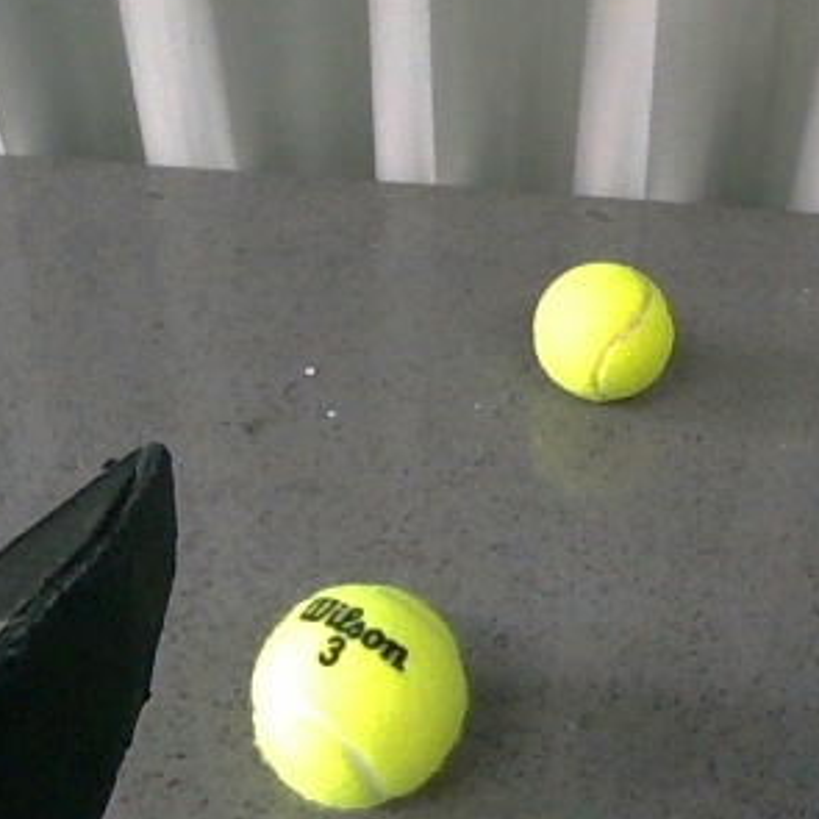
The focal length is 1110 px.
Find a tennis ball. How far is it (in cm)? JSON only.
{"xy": [362, 695], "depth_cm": 32.9}
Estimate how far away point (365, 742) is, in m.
0.325
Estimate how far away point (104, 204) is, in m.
0.682
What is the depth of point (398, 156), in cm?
72.0
